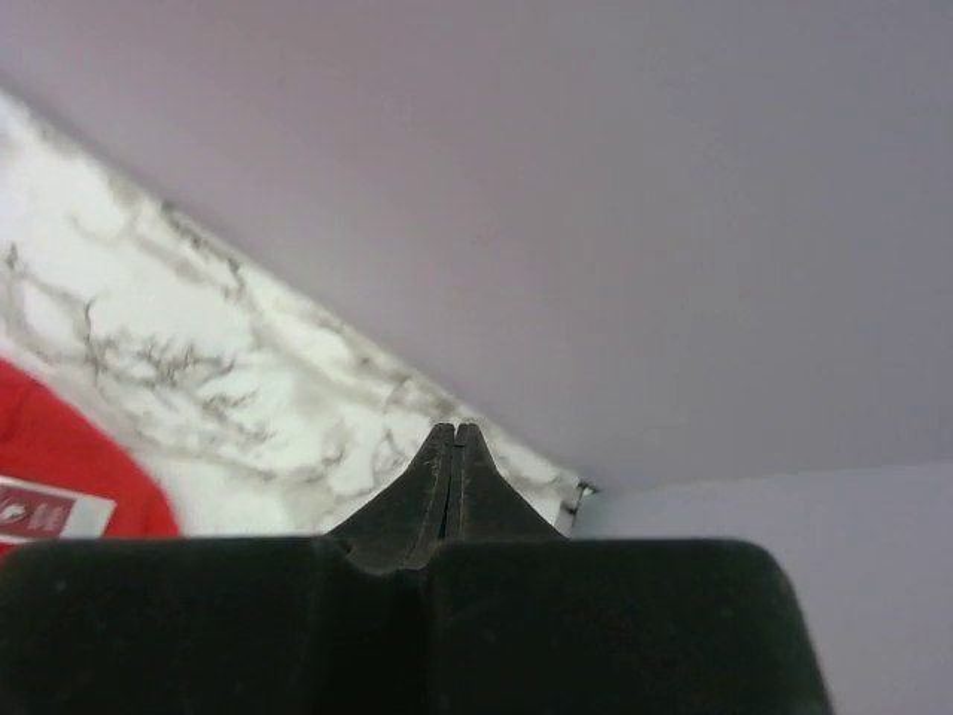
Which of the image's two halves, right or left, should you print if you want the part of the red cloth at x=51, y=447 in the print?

left

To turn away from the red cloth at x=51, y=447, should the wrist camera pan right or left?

right

